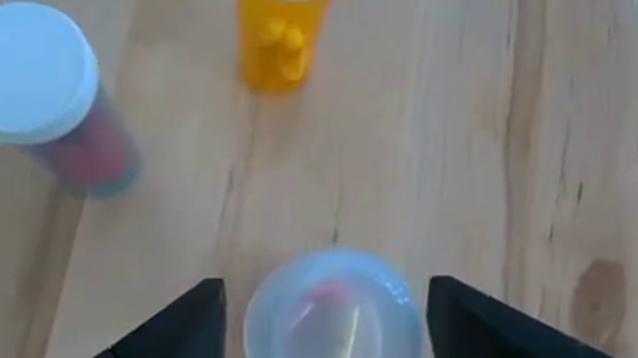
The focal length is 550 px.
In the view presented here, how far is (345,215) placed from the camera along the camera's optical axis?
6.35 inches

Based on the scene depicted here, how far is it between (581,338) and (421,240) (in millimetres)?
54

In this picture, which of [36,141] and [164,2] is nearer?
[36,141]

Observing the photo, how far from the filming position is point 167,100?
163 mm

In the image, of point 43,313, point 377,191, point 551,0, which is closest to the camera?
point 43,313

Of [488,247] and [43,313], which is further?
[488,247]

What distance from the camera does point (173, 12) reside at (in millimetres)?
171

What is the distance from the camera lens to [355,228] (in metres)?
0.161

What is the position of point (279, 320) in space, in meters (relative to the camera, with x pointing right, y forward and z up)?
(-0.007, 0.090, -0.024)

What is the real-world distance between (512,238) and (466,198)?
18 mm

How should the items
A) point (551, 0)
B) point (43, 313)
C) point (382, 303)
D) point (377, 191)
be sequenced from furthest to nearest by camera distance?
1. point (551, 0)
2. point (377, 191)
3. point (43, 313)
4. point (382, 303)

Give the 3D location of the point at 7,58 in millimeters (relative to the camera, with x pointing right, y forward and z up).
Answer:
(-57, 98, 22)

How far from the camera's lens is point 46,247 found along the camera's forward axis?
0.147 metres

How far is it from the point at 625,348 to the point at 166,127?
0.150 meters

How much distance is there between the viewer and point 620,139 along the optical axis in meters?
0.180

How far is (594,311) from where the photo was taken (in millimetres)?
164

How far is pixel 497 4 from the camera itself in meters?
0.187

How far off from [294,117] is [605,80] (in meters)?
0.103

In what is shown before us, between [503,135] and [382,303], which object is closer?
[382,303]

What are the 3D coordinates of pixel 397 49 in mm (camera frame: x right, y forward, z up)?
(25, 178, 41)

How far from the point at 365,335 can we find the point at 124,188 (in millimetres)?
93

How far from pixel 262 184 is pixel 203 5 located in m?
0.061

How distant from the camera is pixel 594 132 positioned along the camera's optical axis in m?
0.179
